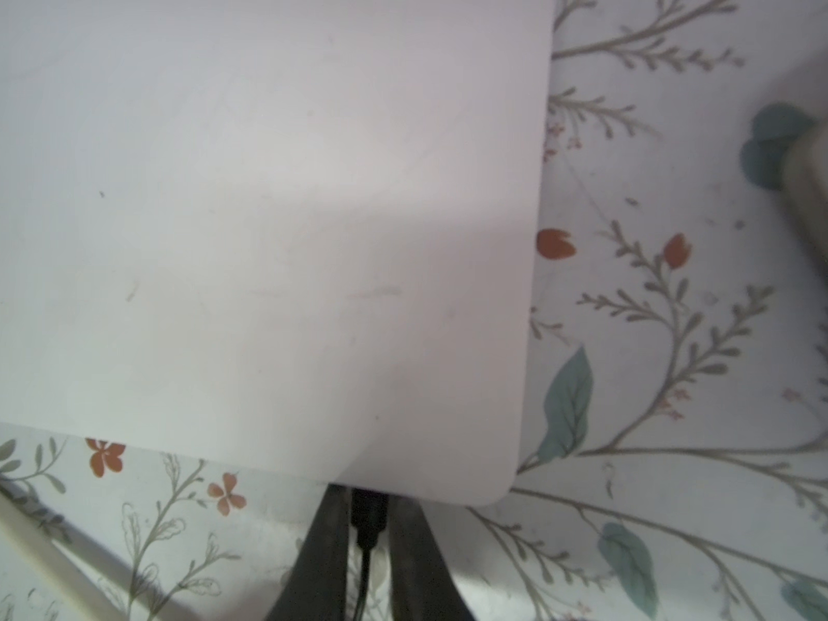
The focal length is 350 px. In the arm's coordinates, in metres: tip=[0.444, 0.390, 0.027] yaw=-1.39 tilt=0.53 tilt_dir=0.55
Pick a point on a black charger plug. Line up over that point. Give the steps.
Black charger plug: pixel (368, 518)
Spot straight below the gripper: (371, 502)
Gap right in the picture: about 0.000 m
Gap up in the picture: about -0.004 m
Picture right, in the arm's axes = (cos(yaw), sin(yaw)) = (cos(-1.39), sin(-1.39)) = (0.180, -0.984)
Picture up, in the arm's axes = (-sin(yaw), cos(yaw)) = (0.984, 0.180)
Move = gap right * picture right + gap up * picture up = 0.000 * (0.180, -0.984) + (-0.004) * (0.984, 0.180) = (-0.004, -0.001) m
Goal = tip + move = (0.444, 0.390) + (-0.004, -0.001) = (0.440, 0.389) m
Length of the move = sqrt((-0.004)^2 + (-0.001)^2) = 0.004 m
Lined up already (within 0.02 m)? 0.004 < 0.02, so yes
